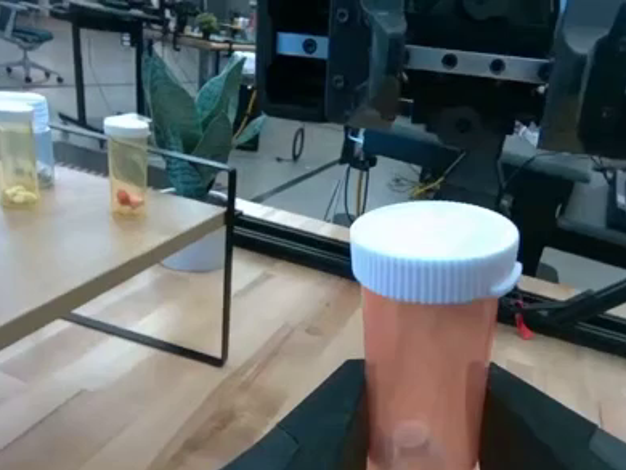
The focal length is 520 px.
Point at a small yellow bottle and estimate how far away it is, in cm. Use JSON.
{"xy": [129, 130], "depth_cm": 33.1}
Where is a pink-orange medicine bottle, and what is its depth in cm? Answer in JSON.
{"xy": [435, 247], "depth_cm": 7.0}
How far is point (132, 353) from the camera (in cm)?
45.1
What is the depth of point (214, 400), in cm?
41.7
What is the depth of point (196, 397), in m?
0.42
